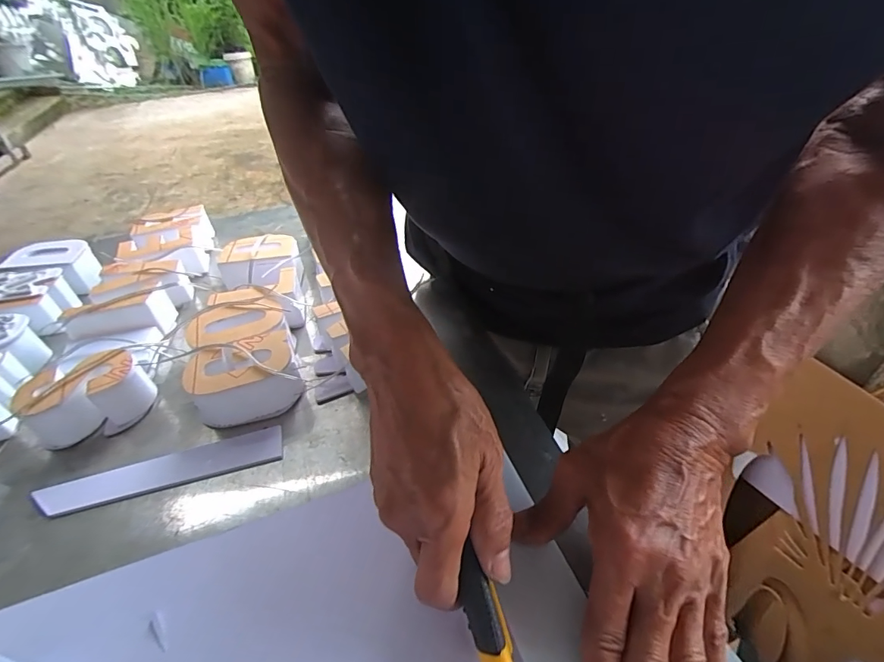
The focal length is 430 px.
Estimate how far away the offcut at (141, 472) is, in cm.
33.5
